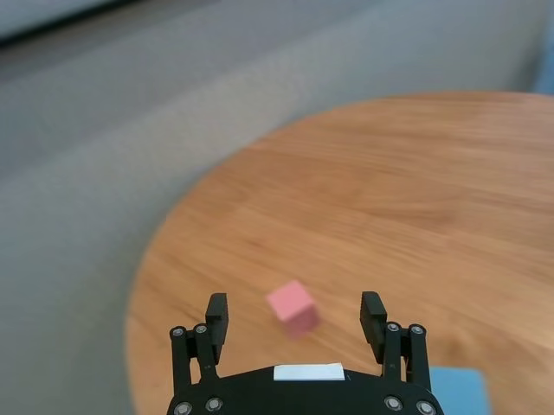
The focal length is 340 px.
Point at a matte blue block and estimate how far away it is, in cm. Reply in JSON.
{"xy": [459, 388], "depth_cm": 19.2}
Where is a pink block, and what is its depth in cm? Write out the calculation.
Pixel: (293, 306)
Endpoints: (282, 286), (308, 330)
Size in pixels = sqrt((308 - 282)^2 + (330 - 286)^2) = 51 px
Real size: about 4.1 cm
Distance from the camera = focal length * real size / size in pixels = 340 * 4.1 / 51 = 27.3 cm
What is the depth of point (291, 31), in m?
0.54
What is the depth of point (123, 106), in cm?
44.5
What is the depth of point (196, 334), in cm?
14.2
